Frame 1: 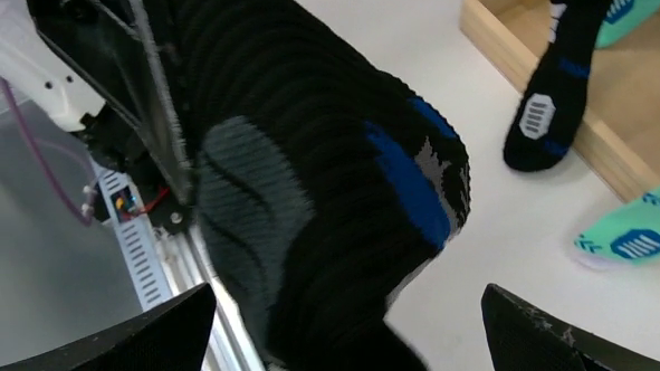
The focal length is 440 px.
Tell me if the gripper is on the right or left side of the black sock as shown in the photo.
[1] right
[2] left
2

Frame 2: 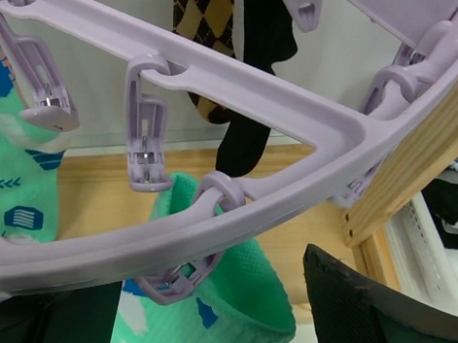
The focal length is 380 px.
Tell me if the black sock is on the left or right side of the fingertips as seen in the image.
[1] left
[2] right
2

